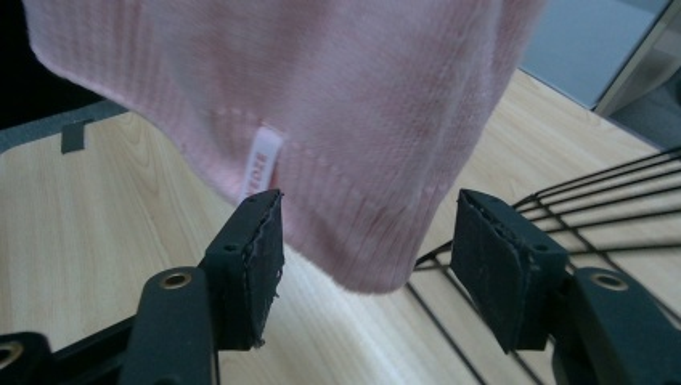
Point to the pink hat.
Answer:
[322,103]

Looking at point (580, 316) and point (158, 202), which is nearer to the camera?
point (580, 316)

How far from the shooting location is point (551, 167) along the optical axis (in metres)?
0.35

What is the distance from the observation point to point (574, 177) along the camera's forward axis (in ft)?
1.14

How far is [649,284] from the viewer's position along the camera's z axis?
0.27m

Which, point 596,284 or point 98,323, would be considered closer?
point 596,284

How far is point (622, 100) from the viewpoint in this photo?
1.30 m

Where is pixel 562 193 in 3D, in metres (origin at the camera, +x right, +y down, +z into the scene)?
(0.214, 0.001, 0.333)

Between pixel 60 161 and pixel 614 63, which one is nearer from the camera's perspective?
pixel 60 161

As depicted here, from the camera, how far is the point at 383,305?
260 millimetres

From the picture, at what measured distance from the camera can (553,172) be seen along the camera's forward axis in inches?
13.81

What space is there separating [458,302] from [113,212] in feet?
0.98

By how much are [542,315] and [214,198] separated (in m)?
0.29

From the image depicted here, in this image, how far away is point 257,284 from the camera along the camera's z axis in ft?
0.26

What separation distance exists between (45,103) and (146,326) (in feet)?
4.92

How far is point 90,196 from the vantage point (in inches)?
12.47

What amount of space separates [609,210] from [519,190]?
0.08 m

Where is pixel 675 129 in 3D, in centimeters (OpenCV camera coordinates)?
(125.5, -23.6, 129.9)
